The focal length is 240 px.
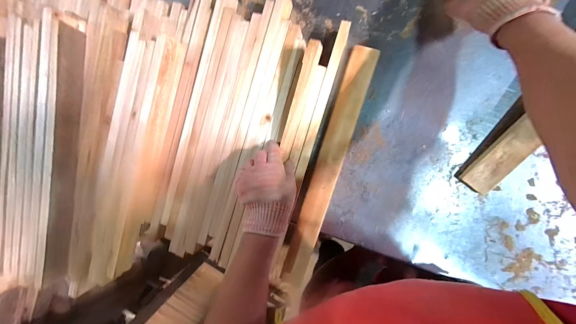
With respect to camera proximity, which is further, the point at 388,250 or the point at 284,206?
the point at 388,250

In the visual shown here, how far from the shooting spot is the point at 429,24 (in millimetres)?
460

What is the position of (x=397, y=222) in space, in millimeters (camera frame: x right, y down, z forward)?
(224, 123, 496)

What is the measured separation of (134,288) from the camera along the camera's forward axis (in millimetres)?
1135

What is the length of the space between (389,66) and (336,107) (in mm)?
131

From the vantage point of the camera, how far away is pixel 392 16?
0.471 m

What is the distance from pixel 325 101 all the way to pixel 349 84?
5.8 cm

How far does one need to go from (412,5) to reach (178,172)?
570 mm

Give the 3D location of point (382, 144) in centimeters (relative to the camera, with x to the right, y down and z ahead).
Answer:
(19.2, -3.6, 49.2)

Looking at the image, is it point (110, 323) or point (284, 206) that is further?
point (110, 323)

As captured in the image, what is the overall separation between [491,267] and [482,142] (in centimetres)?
24.6

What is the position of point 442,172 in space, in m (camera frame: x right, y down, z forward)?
(0.304, 0.021, 0.475)

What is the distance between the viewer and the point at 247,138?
479mm

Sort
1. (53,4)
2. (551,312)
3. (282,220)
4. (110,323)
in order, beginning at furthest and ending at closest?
(110,323) → (53,4) → (282,220) → (551,312)

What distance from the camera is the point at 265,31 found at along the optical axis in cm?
45.8

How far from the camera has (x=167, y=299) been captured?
35.65 inches

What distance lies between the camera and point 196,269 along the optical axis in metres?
1.114

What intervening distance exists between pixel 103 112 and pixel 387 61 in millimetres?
572

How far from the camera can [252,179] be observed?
15.79 inches

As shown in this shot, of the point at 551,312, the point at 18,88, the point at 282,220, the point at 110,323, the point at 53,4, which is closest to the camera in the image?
the point at 551,312

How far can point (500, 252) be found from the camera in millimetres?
471

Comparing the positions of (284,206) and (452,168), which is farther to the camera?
(452,168)

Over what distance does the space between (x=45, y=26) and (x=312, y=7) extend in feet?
1.591
